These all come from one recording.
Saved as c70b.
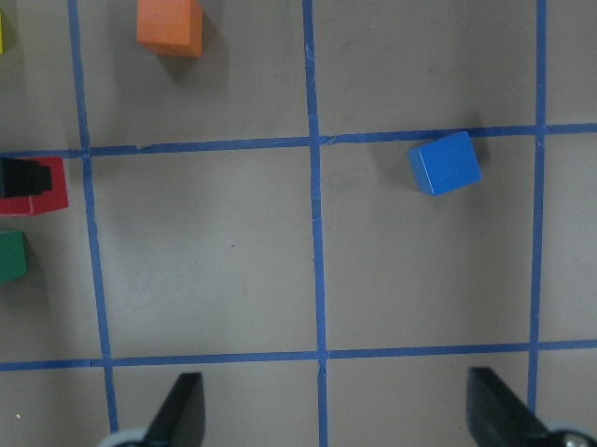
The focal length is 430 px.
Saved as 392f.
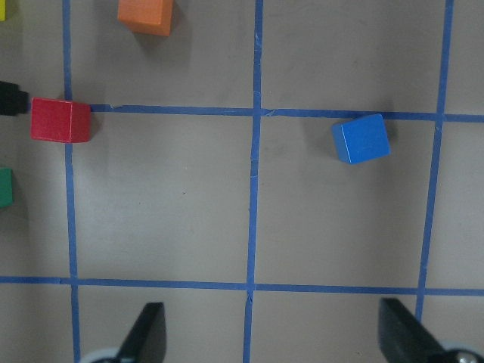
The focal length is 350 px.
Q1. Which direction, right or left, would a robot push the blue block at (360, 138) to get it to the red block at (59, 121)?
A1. left

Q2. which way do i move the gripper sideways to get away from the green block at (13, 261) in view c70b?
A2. right

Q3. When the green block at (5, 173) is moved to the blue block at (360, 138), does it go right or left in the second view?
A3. right

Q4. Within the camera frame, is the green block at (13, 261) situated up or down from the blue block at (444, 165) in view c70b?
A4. down

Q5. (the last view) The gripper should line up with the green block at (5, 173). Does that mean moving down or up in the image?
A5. up

